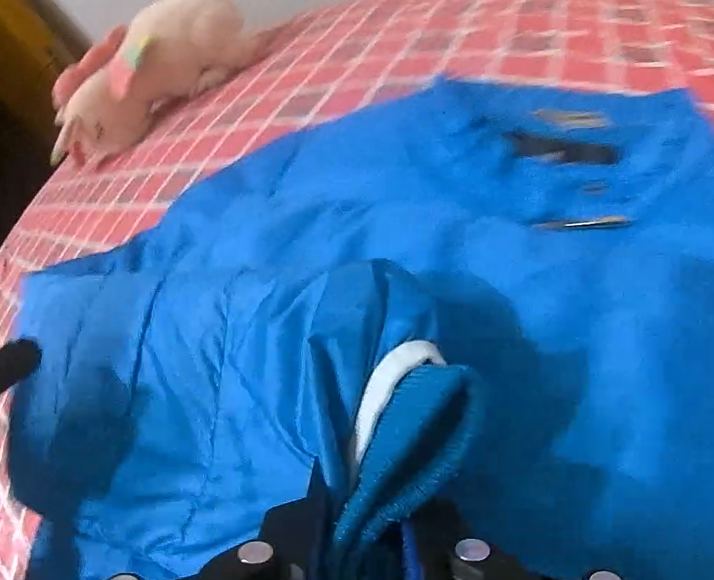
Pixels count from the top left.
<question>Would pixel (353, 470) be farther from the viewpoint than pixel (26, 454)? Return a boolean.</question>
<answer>False</answer>
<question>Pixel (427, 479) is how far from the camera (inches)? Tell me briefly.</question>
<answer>Around 3.4 in.</answer>
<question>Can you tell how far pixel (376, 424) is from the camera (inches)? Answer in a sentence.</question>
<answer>Pixel (376, 424) sits about 4.0 in away.</answer>
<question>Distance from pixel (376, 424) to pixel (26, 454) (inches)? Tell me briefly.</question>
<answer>Approximately 8.7 in.</answer>
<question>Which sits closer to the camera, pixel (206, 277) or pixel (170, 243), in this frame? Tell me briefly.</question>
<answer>Looks like pixel (206, 277).</answer>
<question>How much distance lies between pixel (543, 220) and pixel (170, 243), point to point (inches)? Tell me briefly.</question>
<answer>Estimated: 9.1 in.</answer>
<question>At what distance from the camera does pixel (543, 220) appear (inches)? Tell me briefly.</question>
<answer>About 7.7 in.</answer>
